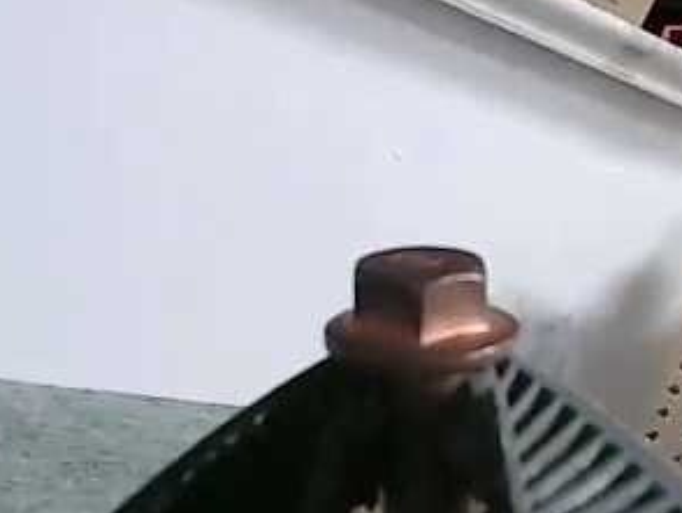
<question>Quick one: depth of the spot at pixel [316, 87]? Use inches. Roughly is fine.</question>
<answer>about 20in</answer>
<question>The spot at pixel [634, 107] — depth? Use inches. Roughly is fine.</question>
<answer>about 23in</answer>
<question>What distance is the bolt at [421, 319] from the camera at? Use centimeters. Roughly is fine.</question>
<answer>about 12cm</answer>
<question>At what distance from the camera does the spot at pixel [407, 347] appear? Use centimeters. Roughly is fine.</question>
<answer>about 12cm</answer>
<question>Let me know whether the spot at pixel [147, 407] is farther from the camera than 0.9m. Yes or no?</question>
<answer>no</answer>
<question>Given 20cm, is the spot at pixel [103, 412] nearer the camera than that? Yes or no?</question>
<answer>no</answer>
